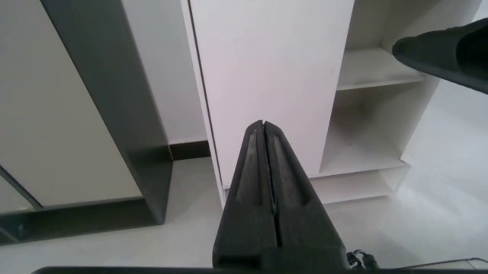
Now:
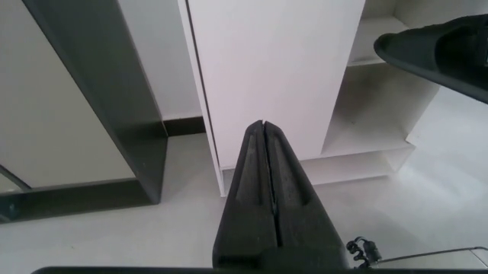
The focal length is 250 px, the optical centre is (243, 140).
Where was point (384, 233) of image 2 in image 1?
[387, 252]
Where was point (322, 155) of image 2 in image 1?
[320, 174]
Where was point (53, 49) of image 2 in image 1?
[79, 75]
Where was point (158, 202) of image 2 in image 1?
[163, 222]
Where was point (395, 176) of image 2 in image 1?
[394, 196]
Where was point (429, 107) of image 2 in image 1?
[418, 126]
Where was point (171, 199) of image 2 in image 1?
[175, 219]
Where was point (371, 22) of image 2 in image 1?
[359, 52]
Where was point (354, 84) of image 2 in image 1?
[349, 108]
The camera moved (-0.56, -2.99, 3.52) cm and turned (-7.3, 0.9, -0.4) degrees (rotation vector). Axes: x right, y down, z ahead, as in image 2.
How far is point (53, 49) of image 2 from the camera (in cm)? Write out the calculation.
Match in image 1: (79, 75)
Lens distortion: small
With the camera's turn undone = (79, 75) rotated by (7.3, -0.9, 0.4) degrees = (67, 37)
Shift in x = 67 − 53 = 14 px
Pixels from centre = 67 − 243 = -176 px
Depth = (focal length × move right − pixels from centre × move ahead) ÷ shift = (250 × (-0.56) − (-176) × 3.52) ÷ 14 = (-140 − (-619.52)) ÷ 14 = 479.52 ÷ 14 = 34.3 cm
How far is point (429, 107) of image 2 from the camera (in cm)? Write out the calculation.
Match in image 1: (418, 126)
Lens distortion: small
With the camera's turn undone = (418, 126) rotated by (7.3, -0.9, 0.4) degrees = (415, 95)
Shift in x = 415 − 429 = -14 px
Pixels from centre = 415 − 243 = 172 px
Depth = (focal length × move right − pixels from centre × move ahead) ÷ shift = (250 × (-0.56) − 172 × 3.52) ÷ (-14) = (-140 − 605.44) ÷ (-14) = -745.44 ÷ (-14) = 53.2 cm
